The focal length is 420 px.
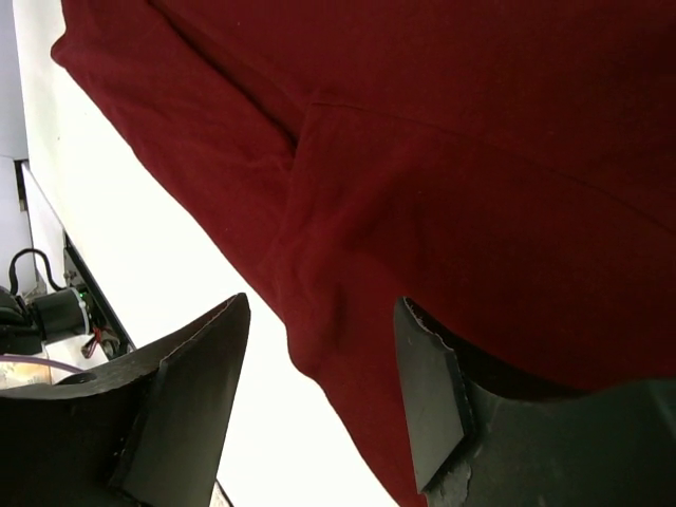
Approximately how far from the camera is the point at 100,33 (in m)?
0.333

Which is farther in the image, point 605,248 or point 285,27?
point 285,27

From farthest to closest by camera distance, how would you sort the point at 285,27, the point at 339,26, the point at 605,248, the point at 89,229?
the point at 89,229 → the point at 285,27 → the point at 339,26 → the point at 605,248

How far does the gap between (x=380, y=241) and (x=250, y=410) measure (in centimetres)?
19.0

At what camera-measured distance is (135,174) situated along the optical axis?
359 mm

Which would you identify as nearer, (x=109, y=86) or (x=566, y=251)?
(x=566, y=251)

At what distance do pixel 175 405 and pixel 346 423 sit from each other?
5.99 inches

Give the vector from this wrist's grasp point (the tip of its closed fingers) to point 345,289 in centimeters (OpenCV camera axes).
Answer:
(1.0, -0.2, 4.9)

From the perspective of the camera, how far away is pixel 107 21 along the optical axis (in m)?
0.323

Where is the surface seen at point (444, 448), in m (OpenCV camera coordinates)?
(0.022, 0.039, 0.085)

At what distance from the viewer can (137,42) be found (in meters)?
0.294

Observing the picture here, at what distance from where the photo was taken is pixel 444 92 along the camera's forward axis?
144 mm

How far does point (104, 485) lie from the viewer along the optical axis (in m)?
0.062

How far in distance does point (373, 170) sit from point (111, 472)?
13.9 cm

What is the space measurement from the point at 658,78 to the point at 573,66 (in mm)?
21

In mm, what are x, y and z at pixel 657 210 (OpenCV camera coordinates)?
(86, -13, 110)

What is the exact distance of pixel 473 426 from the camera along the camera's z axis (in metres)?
0.068

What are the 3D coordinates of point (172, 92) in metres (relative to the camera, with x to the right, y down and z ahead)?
(-0.111, -0.112, 0.274)

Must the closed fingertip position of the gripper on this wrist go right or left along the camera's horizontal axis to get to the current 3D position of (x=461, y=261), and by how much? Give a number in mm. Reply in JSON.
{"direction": "right", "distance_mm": 52}

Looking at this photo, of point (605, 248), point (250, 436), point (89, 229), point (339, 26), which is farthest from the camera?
point (89, 229)

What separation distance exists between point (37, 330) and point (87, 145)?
228 mm

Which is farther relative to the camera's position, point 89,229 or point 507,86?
point 89,229

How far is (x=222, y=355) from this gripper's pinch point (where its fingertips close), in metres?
0.044

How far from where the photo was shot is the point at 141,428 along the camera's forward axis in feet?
0.220

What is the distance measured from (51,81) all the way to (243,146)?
0.403m

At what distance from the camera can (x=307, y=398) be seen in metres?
0.249

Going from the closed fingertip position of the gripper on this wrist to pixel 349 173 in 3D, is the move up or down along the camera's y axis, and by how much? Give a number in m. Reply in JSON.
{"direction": "up", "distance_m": 0.054}
